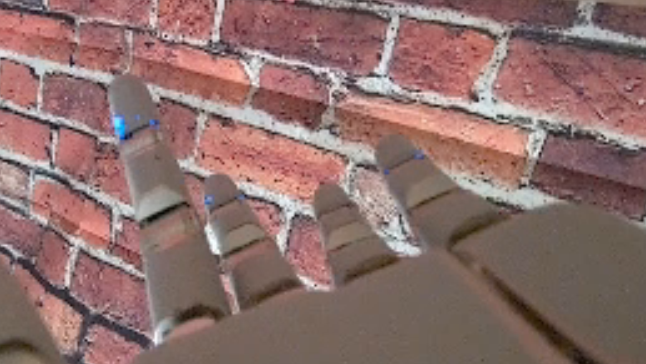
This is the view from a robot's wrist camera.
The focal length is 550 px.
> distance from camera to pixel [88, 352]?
around 688 mm
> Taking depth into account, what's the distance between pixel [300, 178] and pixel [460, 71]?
around 181 mm
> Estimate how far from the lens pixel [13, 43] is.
around 740 mm
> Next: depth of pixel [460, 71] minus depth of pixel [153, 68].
around -117 mm
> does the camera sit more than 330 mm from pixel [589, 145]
yes
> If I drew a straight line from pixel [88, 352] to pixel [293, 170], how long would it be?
around 360 mm
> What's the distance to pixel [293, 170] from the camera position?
around 598 mm
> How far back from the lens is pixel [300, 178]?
around 596 mm
